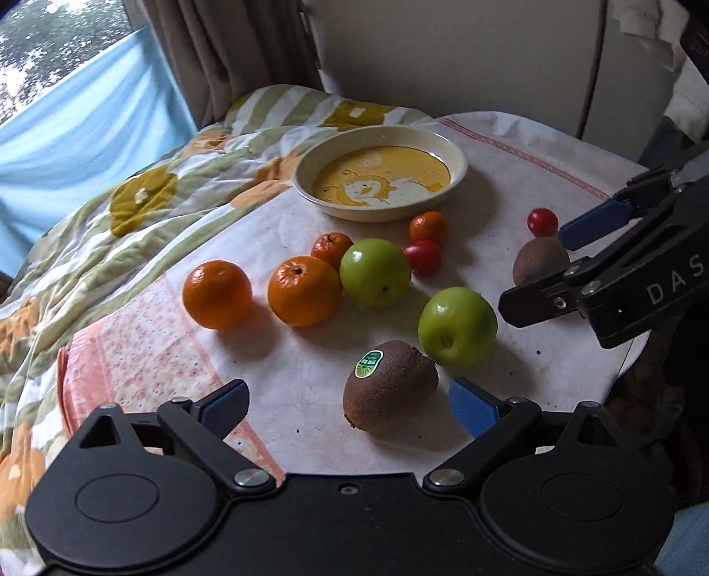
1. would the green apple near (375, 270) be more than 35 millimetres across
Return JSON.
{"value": true}
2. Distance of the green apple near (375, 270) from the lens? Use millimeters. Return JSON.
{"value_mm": 233}
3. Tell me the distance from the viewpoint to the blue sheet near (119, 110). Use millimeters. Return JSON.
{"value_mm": 963}
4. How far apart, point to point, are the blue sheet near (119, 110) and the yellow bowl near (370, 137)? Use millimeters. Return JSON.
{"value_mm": 1302}
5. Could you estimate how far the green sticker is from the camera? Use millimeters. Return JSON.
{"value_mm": 198}
